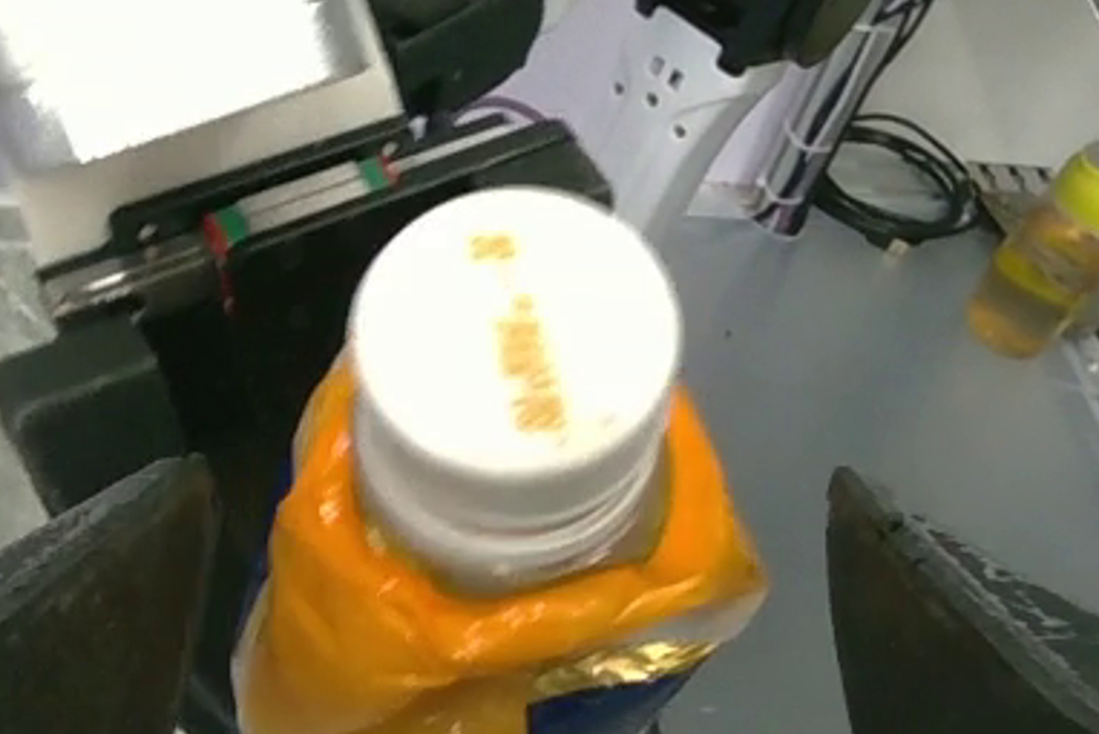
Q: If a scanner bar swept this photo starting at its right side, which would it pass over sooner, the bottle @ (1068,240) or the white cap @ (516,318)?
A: the bottle
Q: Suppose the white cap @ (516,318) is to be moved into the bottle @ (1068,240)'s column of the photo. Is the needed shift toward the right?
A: yes
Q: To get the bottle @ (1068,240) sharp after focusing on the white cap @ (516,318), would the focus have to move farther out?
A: yes
